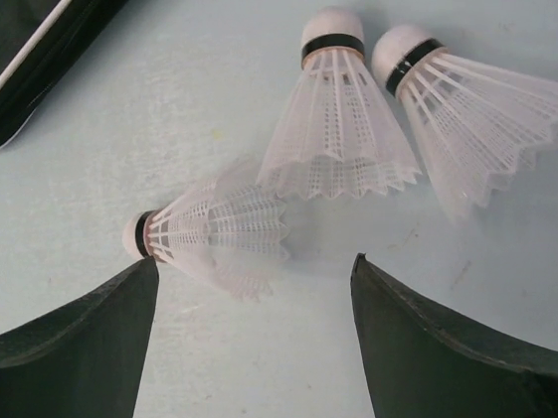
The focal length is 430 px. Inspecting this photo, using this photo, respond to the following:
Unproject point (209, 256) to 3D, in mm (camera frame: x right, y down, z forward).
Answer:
(-33, 22, 199)

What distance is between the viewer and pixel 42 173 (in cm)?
24.2

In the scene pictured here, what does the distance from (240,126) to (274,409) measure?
5.90 inches

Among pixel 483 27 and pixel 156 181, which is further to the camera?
pixel 156 181

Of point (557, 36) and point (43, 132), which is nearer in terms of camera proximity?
point (557, 36)

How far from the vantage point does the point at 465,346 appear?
7.9cm

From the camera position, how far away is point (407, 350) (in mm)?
96

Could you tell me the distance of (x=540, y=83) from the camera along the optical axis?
15.1cm

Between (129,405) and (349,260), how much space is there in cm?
12.4

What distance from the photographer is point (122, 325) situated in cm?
10.8

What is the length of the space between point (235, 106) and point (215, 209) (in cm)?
5.3

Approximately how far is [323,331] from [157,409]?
11.2cm

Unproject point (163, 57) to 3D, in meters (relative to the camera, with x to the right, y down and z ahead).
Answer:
(-0.059, -0.078, 0.218)

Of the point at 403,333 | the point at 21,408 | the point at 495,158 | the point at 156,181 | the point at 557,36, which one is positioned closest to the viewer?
the point at 21,408

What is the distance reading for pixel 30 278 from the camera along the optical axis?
0.253 m

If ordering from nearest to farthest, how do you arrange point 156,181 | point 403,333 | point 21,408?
1. point 21,408
2. point 403,333
3. point 156,181

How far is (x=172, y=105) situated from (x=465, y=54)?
138mm

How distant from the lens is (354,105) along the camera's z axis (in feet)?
0.551

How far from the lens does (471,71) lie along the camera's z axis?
15.8 centimetres

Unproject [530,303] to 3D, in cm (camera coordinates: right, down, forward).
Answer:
(11.1, 4.2, 19.4)

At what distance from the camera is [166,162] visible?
0.224 meters

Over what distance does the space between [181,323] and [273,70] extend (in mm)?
141

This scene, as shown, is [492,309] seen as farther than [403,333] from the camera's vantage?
Yes
